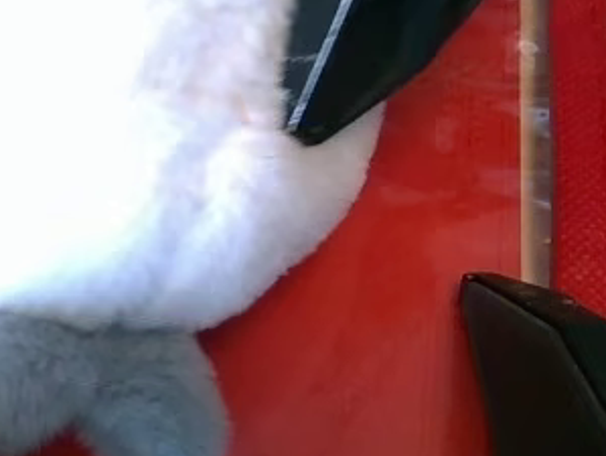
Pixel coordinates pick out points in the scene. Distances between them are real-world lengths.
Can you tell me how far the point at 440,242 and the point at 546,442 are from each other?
0.04m

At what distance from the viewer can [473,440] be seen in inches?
4.73

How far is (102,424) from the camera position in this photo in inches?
4.02

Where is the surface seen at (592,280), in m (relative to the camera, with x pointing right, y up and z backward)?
(0.044, -0.009, -0.131)

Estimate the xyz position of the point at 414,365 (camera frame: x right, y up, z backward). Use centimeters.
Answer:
(1.7, -2.1, -12.5)

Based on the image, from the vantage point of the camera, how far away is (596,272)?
5.20 inches

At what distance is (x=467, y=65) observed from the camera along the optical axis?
0.510ft

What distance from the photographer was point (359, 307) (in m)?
0.13

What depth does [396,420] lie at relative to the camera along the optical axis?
0.395ft

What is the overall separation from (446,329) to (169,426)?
0.05 metres

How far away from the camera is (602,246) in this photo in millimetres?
135

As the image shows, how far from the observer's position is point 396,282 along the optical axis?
132mm

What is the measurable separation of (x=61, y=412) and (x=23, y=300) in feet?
0.05

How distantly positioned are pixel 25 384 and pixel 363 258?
60mm

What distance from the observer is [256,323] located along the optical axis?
12.6 centimetres

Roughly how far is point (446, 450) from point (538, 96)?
2.70 inches

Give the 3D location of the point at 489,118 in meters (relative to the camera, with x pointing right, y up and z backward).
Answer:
(0.032, 0.019, -0.151)
